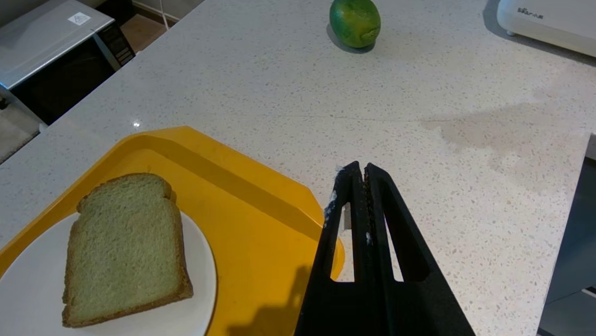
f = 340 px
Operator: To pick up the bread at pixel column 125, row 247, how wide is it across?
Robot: Around 11.2 cm
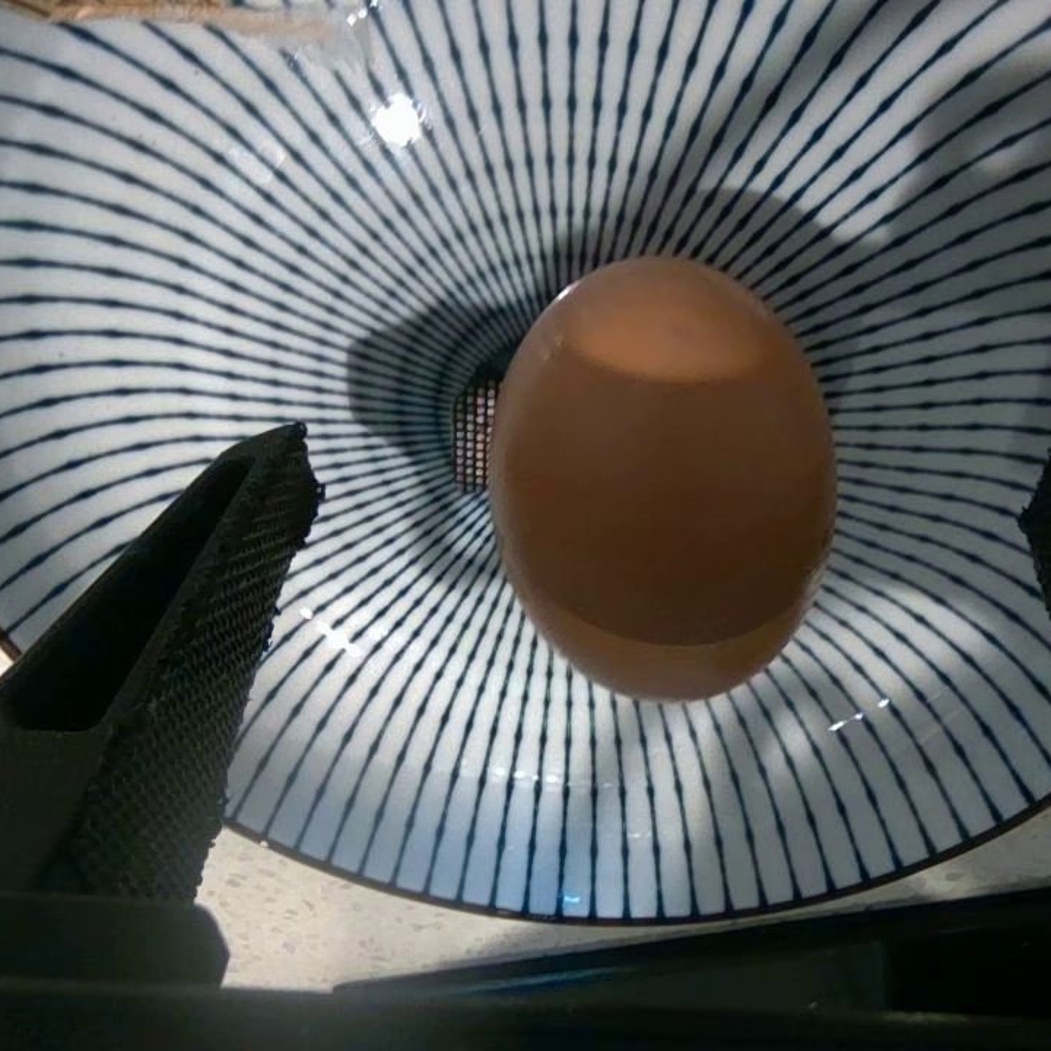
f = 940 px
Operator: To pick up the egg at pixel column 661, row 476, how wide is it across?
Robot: Around 4.1 cm
